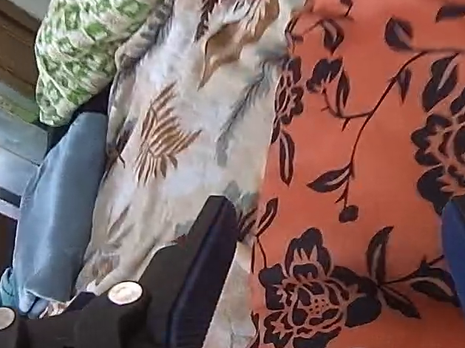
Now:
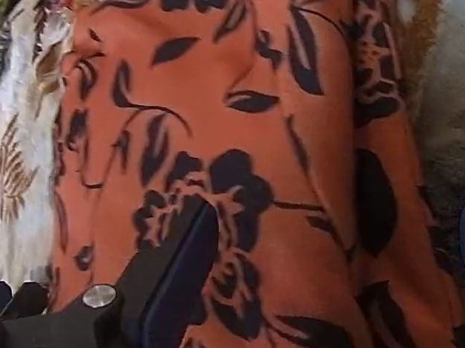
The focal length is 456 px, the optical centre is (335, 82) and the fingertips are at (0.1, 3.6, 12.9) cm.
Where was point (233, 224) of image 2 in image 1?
out of view
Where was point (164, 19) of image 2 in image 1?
out of view
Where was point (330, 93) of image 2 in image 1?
out of view
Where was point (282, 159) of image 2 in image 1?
out of view
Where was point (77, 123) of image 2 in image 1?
[324, 69]
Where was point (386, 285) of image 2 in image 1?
out of view
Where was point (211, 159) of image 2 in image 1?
out of view
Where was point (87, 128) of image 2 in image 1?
[341, 73]
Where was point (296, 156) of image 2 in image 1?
out of view
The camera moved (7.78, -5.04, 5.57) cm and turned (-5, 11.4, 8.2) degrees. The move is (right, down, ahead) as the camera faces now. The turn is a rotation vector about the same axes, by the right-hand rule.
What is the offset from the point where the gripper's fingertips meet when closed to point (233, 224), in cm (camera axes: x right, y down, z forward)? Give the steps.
Same point in image 1: out of view, so can't triangulate
Depth by eye ≈ 13.1 cm
Right of the camera ≈ -3.1 cm
Down from the camera ≈ 4.3 cm
From the fingertips = (right, down, depth) − fingertips = (-3.1, 4.3, 13.1) − (0.1, 3.6, 12.9) = (-3.2, 0.7, 0.2) cm
Between the fingers? maybe
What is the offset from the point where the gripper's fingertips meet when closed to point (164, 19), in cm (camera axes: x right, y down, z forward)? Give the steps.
Same point in image 1: out of view, so can't triangulate
Depth by eye ≈ 20.0 cm
Right of the camera ≈ -8.0 cm
Down from the camera ≈ -2.9 cm
From the fingertips = (right, down, depth) − fingertips = (-8.0, -2.9, 20.0) − (0.1, 3.6, 12.9) = (-8.1, -6.5, 7.1) cm
Between the fingers? no
